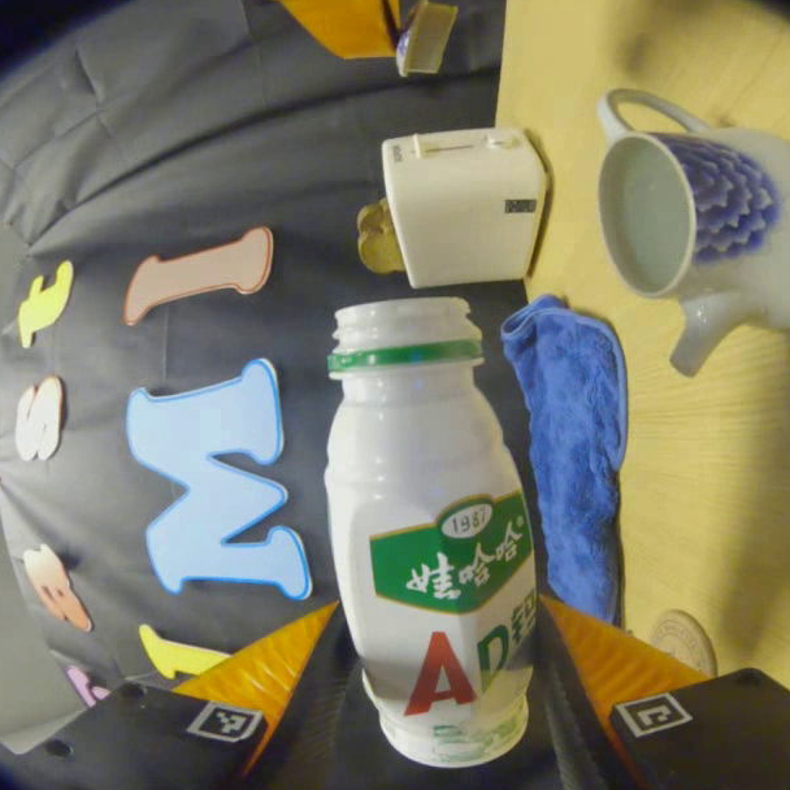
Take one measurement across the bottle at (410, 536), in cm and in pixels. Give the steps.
Actual size ≈ 4.9 cm
Opposite edges: (332, 547), (528, 521)
Size in the image = √((528 - 332)² + (547 - 521)²) = 198 px
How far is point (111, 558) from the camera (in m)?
0.640
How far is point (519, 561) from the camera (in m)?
0.101
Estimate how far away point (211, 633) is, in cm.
60.7
